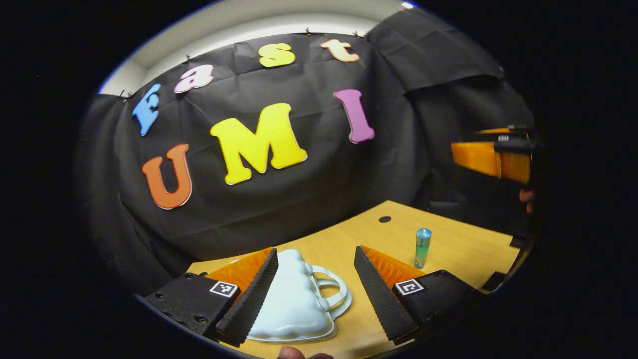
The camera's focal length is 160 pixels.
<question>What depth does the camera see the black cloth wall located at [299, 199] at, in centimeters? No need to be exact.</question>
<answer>The black cloth wall located at [299, 199] sits about 62cm away.</answer>
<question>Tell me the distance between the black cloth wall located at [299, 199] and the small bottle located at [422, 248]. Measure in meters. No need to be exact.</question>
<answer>Looks like 0.48m.</answer>
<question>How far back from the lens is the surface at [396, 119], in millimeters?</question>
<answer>About 696mm from the camera.</answer>
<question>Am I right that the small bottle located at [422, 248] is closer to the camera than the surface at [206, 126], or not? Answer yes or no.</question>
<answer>yes</answer>
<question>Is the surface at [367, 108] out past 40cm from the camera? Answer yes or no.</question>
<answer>yes</answer>
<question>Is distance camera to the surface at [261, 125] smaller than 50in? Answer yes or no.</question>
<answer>yes</answer>
